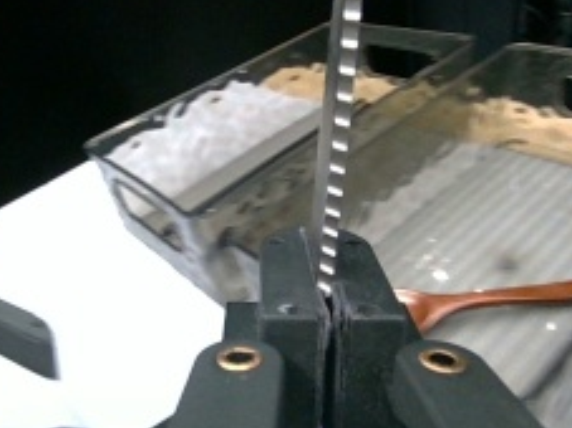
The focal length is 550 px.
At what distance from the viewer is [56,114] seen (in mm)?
1027

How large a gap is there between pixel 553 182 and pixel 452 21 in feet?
3.829

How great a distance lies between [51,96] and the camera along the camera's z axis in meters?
1.008

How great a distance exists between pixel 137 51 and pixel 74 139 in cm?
21.8

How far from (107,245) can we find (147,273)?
0.198ft

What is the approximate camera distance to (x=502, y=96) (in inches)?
16.03

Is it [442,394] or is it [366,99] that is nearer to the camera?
[442,394]

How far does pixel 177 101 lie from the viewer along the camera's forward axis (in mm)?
437

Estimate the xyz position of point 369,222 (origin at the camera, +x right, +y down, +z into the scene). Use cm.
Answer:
(5.2, 0.6, 35.1)

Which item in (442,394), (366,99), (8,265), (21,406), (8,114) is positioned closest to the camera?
(442,394)

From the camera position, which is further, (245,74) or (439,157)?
(245,74)

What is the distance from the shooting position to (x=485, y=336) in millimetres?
287

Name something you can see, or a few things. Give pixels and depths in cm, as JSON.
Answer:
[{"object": "blade", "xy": [341, 89], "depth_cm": 8.3}]

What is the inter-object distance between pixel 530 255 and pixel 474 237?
3.5 cm

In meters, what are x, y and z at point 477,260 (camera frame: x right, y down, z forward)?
(0.114, 0.028, 0.333)

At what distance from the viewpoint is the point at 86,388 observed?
12.24 inches

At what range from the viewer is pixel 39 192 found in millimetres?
519

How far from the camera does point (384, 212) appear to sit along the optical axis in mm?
357
